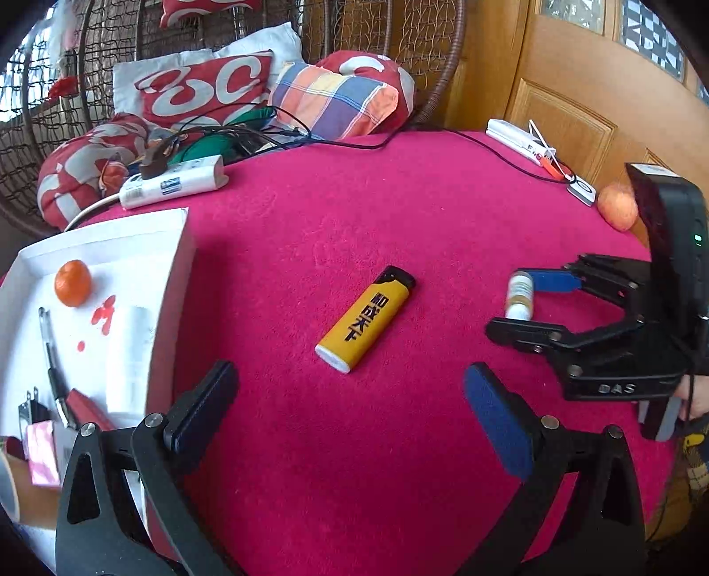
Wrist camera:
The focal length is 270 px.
the yellow lighter depth (from camera): 0.155 meters
the yellow lighter grip opening: 0.024 meters
